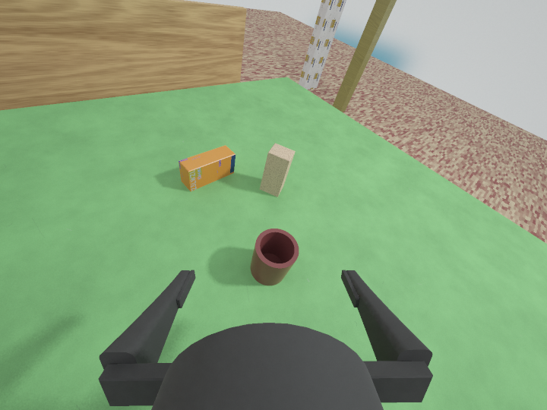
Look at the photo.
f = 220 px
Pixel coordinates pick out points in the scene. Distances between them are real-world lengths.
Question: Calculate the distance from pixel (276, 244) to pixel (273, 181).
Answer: roughly 0.102 metres

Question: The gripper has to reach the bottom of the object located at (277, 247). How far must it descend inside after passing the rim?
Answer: roughly 0.044 metres

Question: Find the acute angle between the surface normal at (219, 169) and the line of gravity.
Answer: roughly 90 degrees

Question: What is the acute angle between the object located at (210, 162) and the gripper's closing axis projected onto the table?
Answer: roughly 43 degrees

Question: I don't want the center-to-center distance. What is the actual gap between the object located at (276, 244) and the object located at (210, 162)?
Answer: roughly 0.128 metres

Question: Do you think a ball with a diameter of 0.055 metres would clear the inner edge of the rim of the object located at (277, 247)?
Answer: no

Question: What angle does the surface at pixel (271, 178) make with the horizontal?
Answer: roughly 90 degrees

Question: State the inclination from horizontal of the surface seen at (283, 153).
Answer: roughly 1 degree

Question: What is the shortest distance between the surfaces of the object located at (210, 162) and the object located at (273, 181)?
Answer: roughly 0.049 metres

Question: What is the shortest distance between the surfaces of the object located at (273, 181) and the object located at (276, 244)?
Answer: roughly 0.093 metres

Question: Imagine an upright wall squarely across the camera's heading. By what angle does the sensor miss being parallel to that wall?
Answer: roughly 48 degrees

